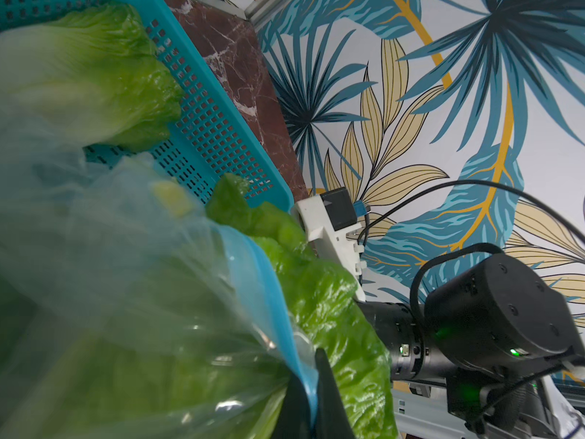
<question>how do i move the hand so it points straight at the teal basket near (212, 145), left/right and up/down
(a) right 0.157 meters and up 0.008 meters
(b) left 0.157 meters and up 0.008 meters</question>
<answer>b</answer>
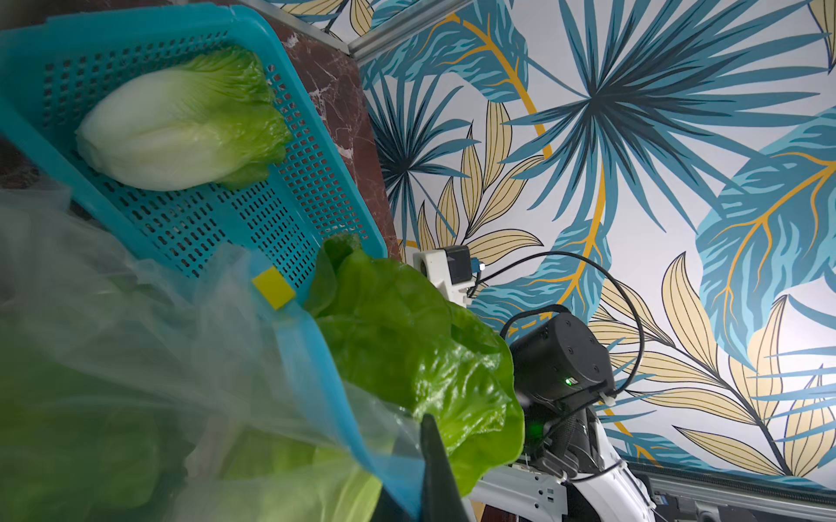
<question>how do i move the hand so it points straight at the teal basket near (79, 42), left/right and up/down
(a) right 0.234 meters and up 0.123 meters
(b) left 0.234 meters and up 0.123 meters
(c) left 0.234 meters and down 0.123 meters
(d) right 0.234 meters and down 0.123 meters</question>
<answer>b</answer>
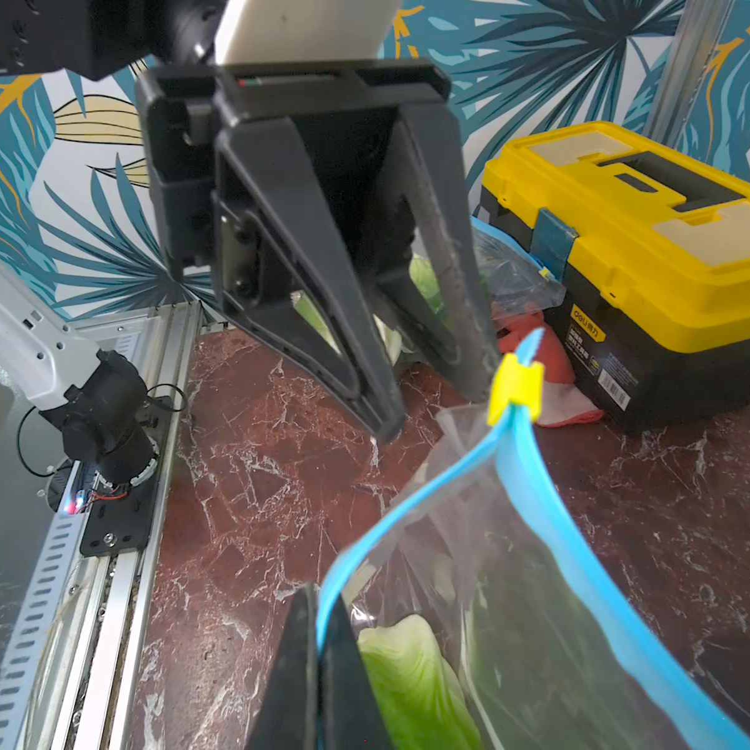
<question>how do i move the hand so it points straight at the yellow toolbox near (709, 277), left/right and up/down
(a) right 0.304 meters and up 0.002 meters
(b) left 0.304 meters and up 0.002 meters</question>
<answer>a</answer>
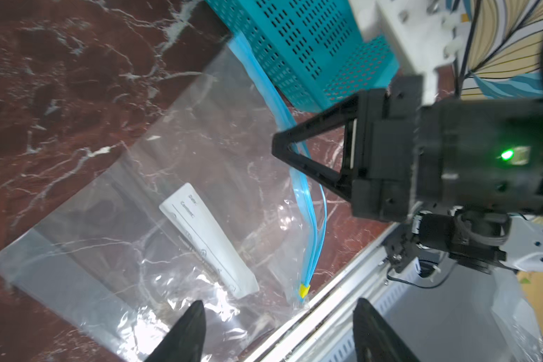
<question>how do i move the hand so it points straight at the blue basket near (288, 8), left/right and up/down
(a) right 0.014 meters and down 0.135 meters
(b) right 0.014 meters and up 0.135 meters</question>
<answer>b</answer>
